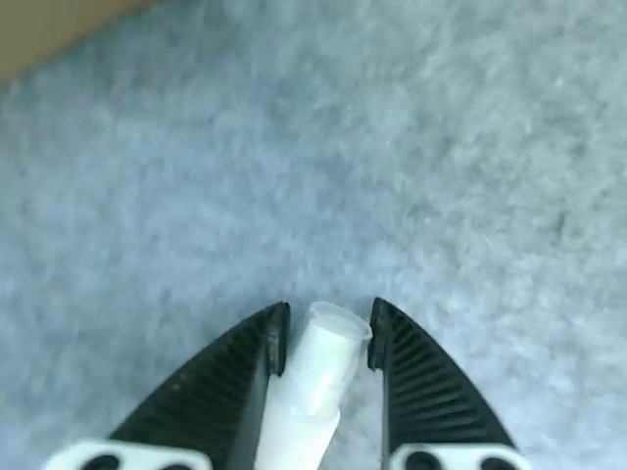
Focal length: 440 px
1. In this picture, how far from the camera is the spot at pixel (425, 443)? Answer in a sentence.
It's 0.08 metres away.
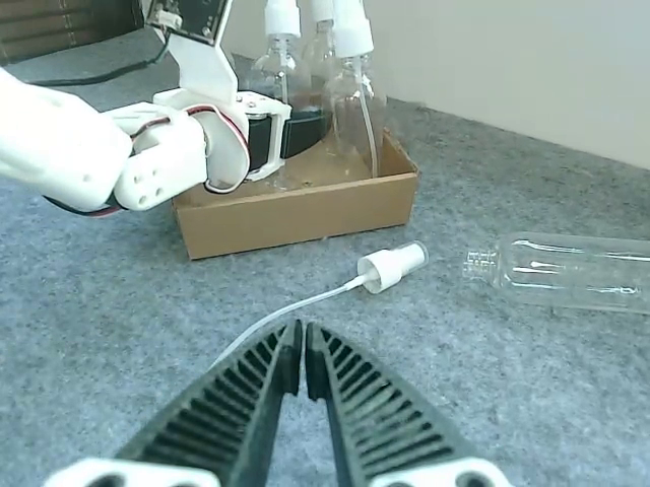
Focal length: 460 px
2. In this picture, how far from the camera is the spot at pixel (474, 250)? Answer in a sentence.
It's 0.30 metres away.
